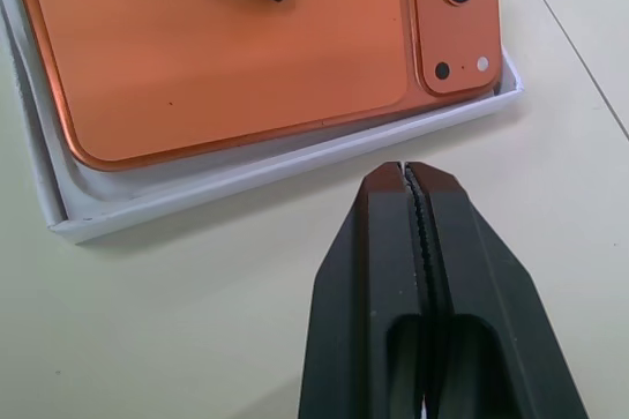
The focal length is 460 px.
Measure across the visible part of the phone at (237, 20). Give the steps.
Real size ≈ 16.2 cm
Opposite edges: (34, 34), (497, 4)
Size in pixels = √((497 - 34)² + (34 - 4)²) = 464 px
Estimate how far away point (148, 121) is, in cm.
13.2
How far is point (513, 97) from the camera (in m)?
0.202
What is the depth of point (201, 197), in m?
0.151
